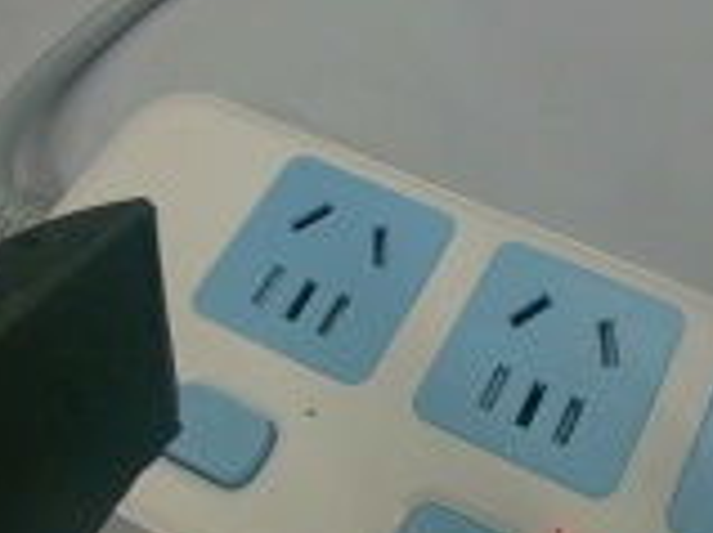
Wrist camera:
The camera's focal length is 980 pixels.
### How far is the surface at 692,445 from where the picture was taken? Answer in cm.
14.3 centimetres.

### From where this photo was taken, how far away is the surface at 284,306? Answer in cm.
The surface at 284,306 sits about 16.6 centimetres away.

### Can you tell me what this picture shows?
A white power strip with light blue socket panels and buttons lies on a plain grey surface, with a grey cable at the upper left and a dark, blocky object at the left edge.

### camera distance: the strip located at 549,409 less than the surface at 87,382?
nope

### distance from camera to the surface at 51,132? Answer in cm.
22.9 centimetres or so.

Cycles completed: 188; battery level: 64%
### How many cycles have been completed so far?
188 cycles have been completed.

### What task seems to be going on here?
Possibly pressing a switch or using a socket.

